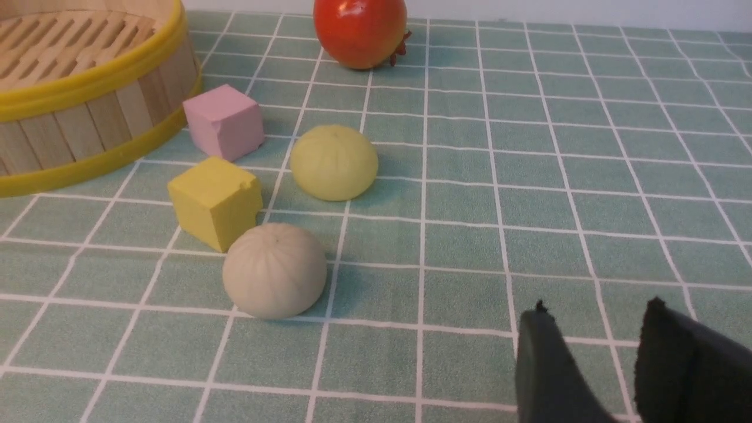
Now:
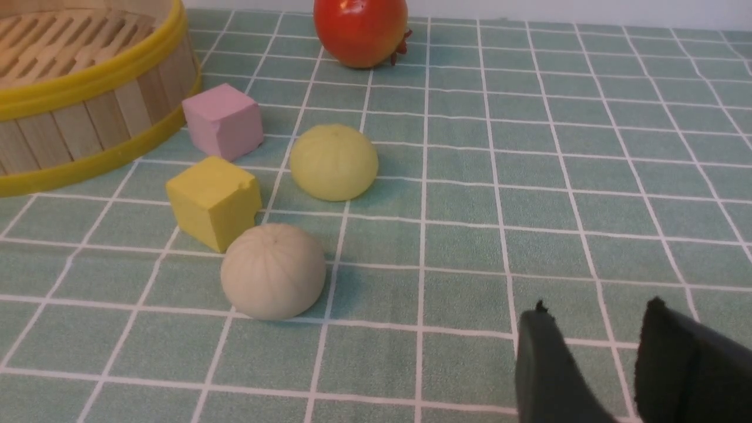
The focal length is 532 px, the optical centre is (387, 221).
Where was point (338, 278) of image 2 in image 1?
[339, 277]
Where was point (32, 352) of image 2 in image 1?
[36, 351]
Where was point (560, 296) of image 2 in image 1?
[559, 295]
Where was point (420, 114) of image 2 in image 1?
[420, 114]
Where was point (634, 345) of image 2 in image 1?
[633, 344]
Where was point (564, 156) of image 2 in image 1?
[562, 156]
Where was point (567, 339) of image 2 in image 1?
[566, 338]
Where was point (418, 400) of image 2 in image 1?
[419, 398]
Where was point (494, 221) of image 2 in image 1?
[494, 220]
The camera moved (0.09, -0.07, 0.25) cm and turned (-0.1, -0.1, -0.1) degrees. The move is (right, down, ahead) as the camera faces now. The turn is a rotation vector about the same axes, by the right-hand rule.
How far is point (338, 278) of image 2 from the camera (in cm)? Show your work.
In image 1: (339, 277)
Lens distortion: small
With the camera's turn undone = (339, 277) rotated by (0.1, 0.1, 0.1) degrees = (340, 276)
Shift in x = 340 - 338 = 2 px, too small to triangulate
Depth by eye ≈ 29.9 cm
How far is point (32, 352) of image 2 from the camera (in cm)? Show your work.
In image 1: (36, 351)
Lens distortion: small
With the camera's turn undone = (36, 351) rotated by (0.1, 0.1, 0.1) degrees = (37, 349)
Shift in x = 37 - 32 = 5 px, too small to triangulate
Depth by eye ≈ 26.4 cm
